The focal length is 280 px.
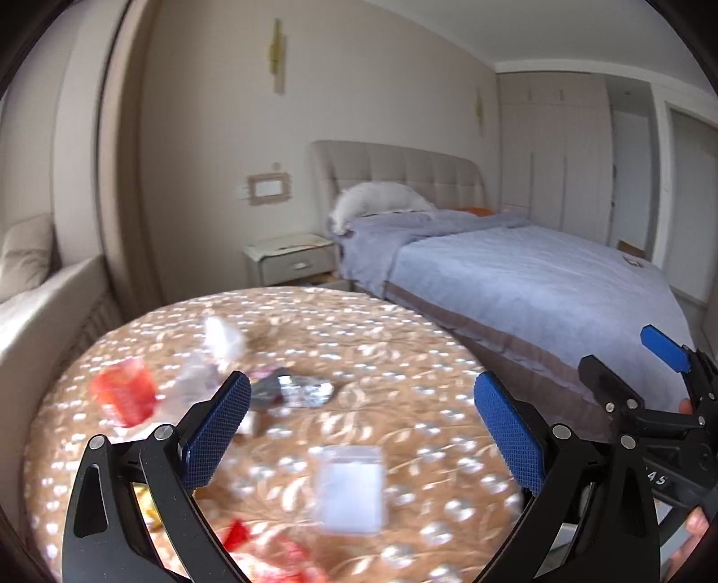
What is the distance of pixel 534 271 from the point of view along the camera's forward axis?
2.903 feet

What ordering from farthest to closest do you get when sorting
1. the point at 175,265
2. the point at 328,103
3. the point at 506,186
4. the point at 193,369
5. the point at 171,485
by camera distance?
the point at 506,186 > the point at 328,103 > the point at 175,265 > the point at 193,369 > the point at 171,485

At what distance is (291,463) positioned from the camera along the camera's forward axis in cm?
23.6

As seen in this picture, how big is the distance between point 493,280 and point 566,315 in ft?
0.950

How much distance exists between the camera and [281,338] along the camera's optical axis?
45.3 centimetres

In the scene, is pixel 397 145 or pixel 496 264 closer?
pixel 496 264

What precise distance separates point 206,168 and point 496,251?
1582mm

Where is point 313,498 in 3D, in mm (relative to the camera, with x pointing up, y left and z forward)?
(-178, 42, 200)

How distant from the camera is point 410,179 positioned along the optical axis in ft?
6.511

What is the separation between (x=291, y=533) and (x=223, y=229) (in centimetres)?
161.4

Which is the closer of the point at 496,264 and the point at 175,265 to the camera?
the point at 496,264

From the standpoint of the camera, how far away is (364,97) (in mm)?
1622

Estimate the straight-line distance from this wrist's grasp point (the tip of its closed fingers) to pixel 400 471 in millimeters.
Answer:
166

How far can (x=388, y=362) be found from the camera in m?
0.390

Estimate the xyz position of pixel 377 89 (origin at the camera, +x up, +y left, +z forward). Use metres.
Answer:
(1.612, -0.135, 1.650)

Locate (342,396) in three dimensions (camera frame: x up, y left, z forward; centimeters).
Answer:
(-11.8, 2.2, 32.9)

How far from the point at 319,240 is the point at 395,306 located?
112.4 cm

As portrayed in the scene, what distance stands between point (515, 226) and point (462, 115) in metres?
1.370

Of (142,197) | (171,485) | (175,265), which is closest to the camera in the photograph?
(171,485)

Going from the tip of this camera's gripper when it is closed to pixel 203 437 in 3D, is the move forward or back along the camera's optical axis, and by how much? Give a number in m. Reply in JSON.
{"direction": "back", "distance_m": 0.064}

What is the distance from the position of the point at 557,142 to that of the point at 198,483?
362.7 centimetres

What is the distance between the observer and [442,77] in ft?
6.302

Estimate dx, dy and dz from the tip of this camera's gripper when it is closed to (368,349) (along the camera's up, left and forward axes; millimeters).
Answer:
(-40, -13, 291)

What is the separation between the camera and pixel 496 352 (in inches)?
34.46

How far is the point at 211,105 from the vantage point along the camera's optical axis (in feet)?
3.654

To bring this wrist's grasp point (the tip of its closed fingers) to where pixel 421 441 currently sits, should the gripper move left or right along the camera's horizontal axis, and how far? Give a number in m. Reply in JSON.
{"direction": "right", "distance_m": 0.065}

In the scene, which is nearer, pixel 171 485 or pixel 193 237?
pixel 171 485
